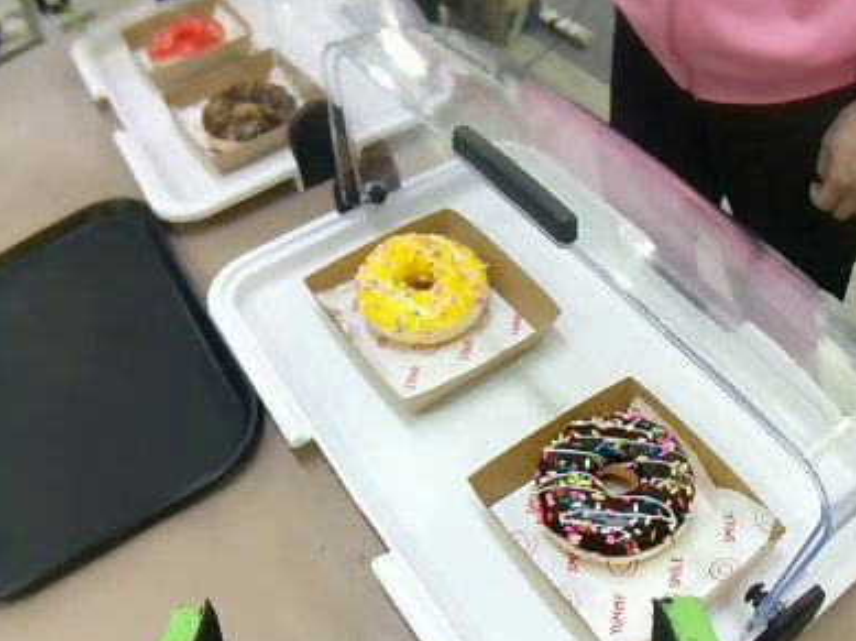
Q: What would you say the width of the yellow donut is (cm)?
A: 8.9 centimeters
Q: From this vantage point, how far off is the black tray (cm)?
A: 54.4 centimeters
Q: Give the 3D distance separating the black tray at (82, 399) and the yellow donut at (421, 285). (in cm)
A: 27.0 centimeters
